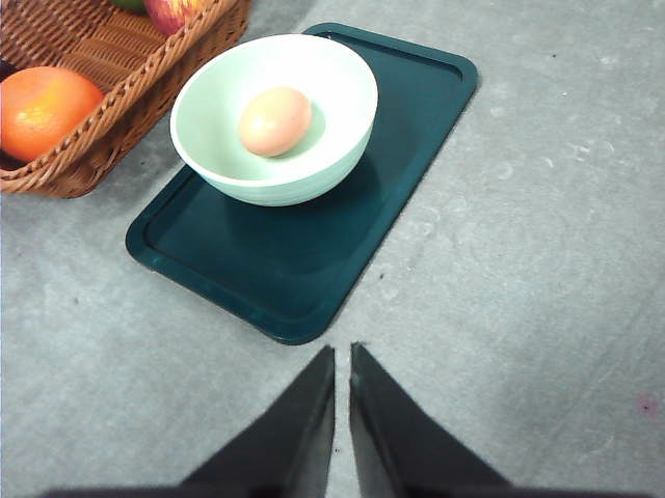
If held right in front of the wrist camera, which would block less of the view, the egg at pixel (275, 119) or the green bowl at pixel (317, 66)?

the egg

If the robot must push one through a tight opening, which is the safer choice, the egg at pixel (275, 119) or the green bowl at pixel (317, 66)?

the egg

